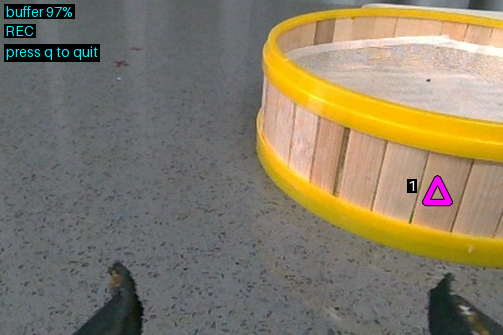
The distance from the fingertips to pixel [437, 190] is 14 cm.
